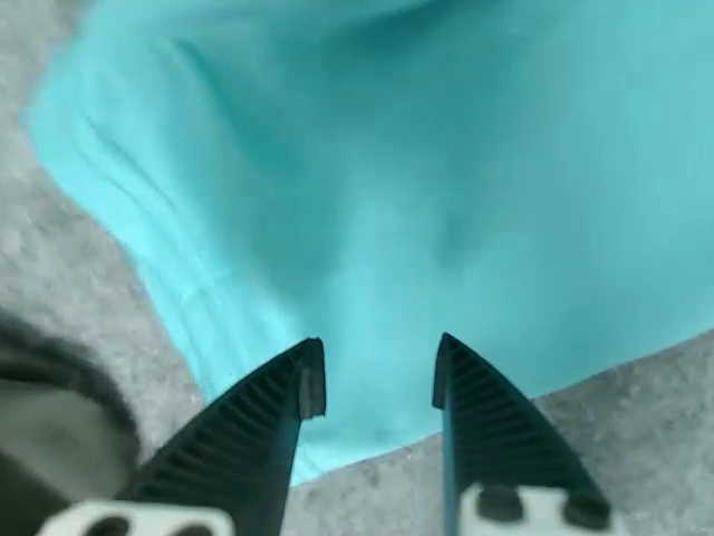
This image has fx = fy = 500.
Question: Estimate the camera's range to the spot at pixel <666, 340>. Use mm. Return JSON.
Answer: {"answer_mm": 172}

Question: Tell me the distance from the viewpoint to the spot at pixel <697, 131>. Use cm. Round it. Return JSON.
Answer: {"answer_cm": 15}

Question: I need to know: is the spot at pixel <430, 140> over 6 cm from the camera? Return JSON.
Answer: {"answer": true}

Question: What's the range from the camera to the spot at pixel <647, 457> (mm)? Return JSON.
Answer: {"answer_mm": 193}

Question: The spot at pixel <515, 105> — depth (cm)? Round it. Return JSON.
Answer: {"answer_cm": 14}

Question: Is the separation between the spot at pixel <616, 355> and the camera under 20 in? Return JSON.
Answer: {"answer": true}

